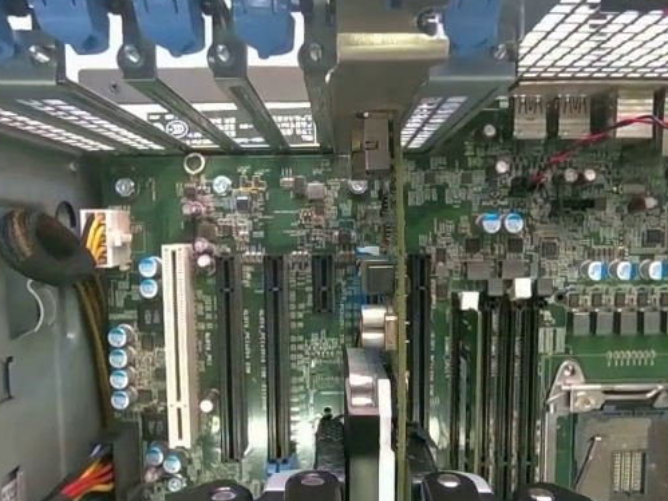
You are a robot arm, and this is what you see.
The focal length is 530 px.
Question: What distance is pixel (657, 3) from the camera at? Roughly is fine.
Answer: Around 10 cm.

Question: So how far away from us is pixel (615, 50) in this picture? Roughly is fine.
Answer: Approximately 16 cm.

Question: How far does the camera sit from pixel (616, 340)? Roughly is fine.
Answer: Maybe 23 cm.

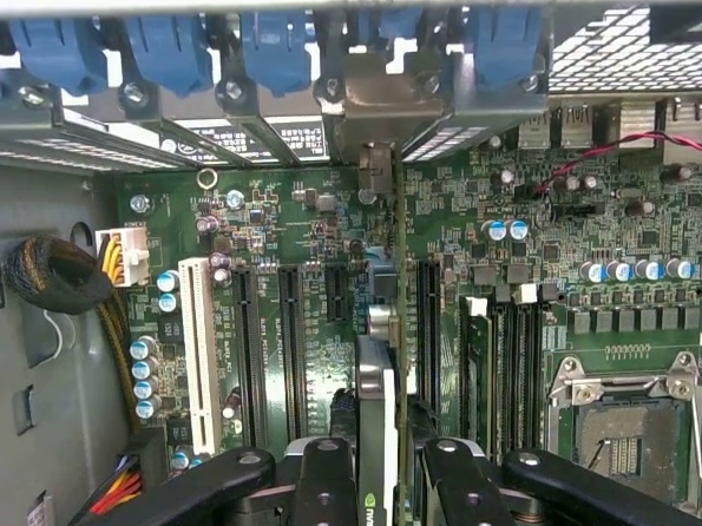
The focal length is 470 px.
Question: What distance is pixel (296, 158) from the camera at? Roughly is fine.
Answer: Around 19 cm.

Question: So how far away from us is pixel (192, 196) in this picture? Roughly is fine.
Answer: Approximately 20 cm.

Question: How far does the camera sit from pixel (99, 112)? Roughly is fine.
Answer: Maybe 10 cm.

